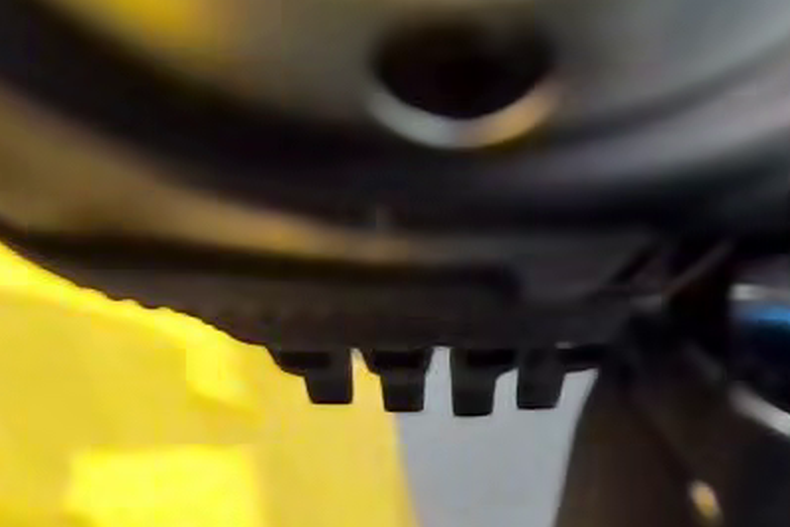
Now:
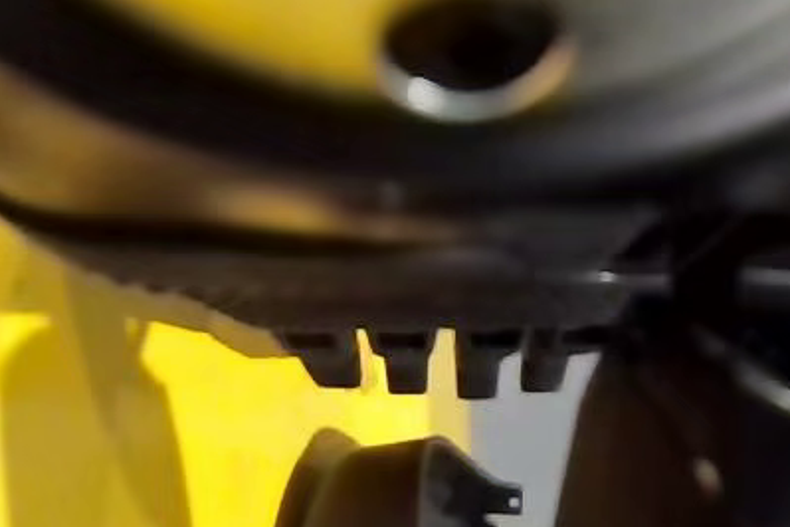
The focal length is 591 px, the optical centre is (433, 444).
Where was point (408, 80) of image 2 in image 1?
moved
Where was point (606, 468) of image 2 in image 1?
on the gripper
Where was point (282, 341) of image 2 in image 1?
on the gripper
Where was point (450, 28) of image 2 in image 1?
on the gripper
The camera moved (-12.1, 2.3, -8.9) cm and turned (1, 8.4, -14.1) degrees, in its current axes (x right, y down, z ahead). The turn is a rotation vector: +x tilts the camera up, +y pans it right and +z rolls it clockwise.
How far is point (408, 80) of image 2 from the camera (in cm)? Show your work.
In image 1: it moved, so can't triangulate
Depth ≈ 4.0 cm
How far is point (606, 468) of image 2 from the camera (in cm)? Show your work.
In image 1: it moves with the camera, so can't triangulate
Depth ≈ 6.1 cm
